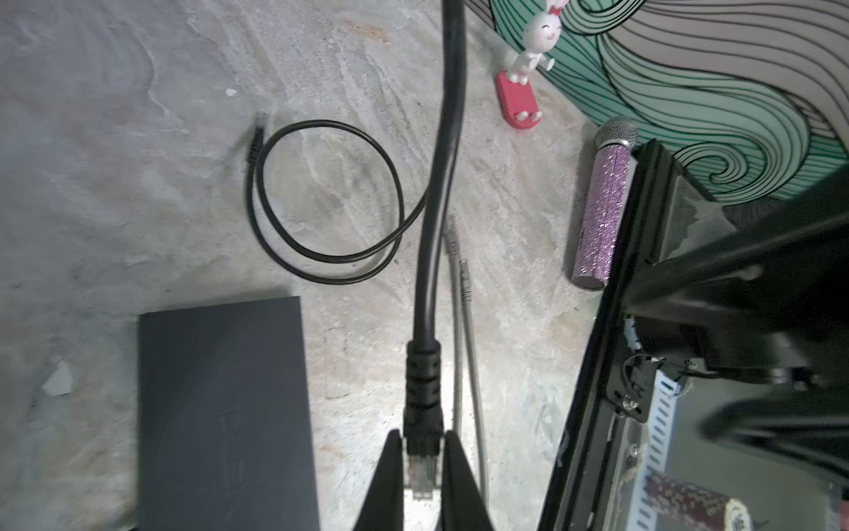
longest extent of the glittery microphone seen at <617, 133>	23.2 cm.
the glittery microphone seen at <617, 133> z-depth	39.7 cm.
